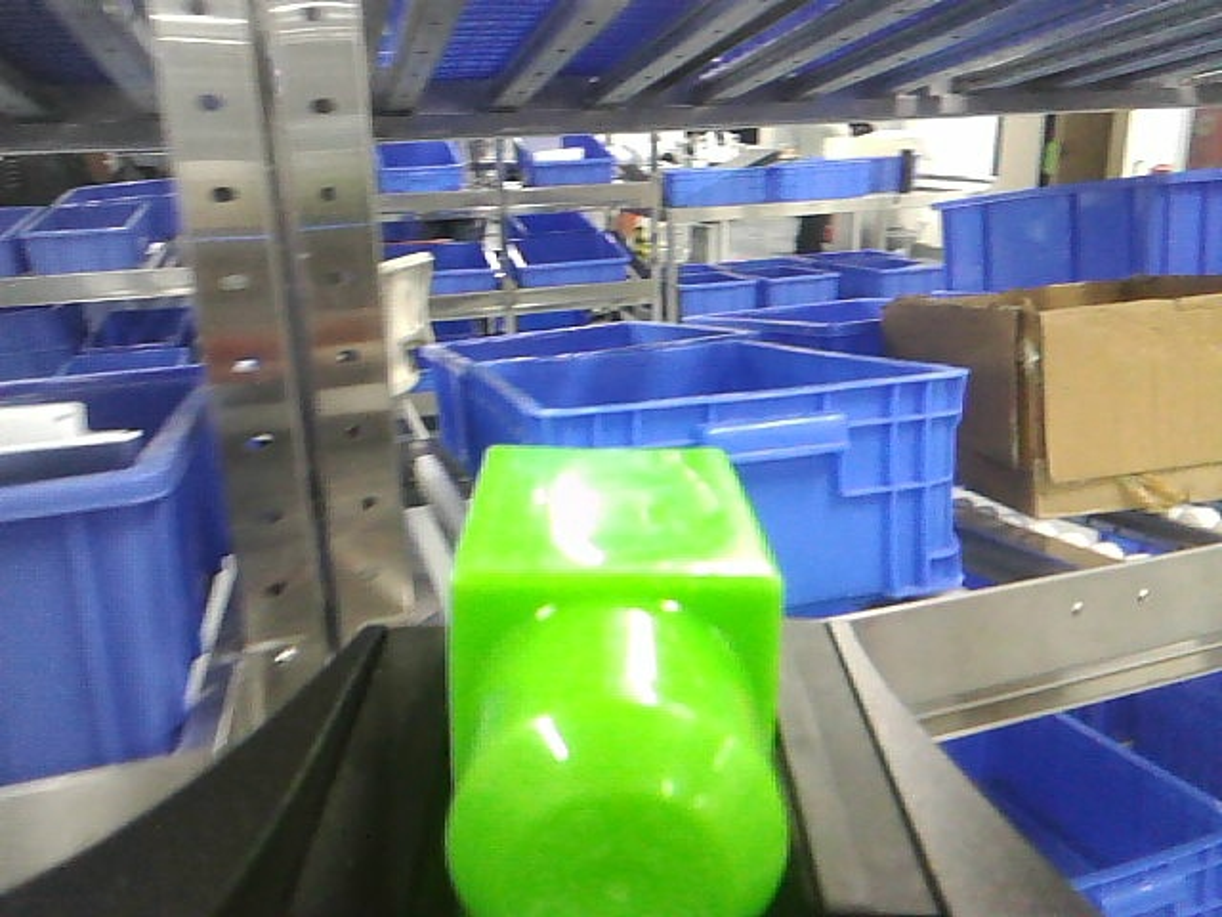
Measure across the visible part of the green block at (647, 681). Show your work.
True span: about 3.0 cm
Endpoints: (447, 681), (778, 681)
Apparent span = 778 - 447 = 331 px
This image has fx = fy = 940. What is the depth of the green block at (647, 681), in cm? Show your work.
Depth = focal length * true span / apparent span = 940 * 3.0 / 331 = 8.5 cm
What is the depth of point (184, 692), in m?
0.557
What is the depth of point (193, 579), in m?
0.617
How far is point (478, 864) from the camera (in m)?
0.077
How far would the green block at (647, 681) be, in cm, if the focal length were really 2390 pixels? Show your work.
Depth = focal length * true span / apparent span = 2390 * 3.0 / 331 = 21.7 cm
